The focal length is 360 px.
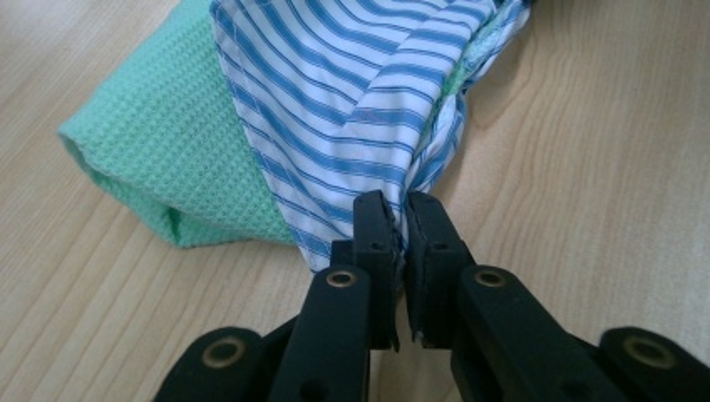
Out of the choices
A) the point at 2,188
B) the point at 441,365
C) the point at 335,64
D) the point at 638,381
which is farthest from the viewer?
the point at 2,188

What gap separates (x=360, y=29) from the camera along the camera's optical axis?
0.14 metres

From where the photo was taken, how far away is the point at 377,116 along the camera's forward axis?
10.5 centimetres

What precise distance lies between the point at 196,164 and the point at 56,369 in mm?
84

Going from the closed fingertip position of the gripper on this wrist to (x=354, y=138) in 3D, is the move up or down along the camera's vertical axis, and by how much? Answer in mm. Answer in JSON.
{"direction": "up", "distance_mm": 26}

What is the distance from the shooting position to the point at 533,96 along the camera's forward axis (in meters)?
0.13

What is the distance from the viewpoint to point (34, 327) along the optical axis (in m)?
0.13

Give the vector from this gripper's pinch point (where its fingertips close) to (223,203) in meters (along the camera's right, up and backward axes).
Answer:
(-0.052, 0.007, -0.004)

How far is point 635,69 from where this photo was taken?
12.6 centimetres

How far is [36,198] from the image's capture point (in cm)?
14.8

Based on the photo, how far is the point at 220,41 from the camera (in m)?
0.10

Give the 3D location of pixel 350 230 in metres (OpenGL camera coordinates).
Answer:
(-0.001, -0.008, -0.102)

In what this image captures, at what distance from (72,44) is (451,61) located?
0.19 meters

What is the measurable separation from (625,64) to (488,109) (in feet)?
0.17

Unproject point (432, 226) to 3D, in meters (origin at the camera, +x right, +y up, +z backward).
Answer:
(0.017, -0.006, -0.081)

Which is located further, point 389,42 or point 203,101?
point 389,42

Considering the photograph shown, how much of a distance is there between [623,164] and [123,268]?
17.3cm

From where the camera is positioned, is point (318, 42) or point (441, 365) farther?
point (318, 42)

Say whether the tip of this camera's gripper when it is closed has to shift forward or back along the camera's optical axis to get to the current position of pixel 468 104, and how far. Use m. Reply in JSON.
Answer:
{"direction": "forward", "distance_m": 0.018}

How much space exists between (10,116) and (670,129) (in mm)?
267

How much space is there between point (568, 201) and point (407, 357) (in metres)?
0.07

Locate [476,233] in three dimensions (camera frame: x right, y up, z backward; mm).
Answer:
(38, -10, -115)

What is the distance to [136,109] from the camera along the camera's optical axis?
4.36 inches

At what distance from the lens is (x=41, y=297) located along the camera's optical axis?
0.13 metres

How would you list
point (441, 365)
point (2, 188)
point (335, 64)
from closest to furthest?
point (441, 365) < point (335, 64) < point (2, 188)

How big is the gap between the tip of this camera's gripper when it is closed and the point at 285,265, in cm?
3.6
